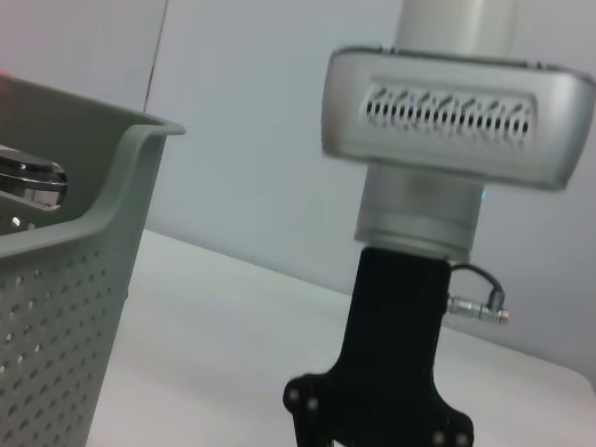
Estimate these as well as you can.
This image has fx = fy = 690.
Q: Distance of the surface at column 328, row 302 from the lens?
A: 32.1 inches from the camera.
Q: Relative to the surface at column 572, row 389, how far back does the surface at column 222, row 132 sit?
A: Around 6.1 inches, I think.
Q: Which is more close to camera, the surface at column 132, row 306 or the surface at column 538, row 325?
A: The surface at column 132, row 306 is closer.
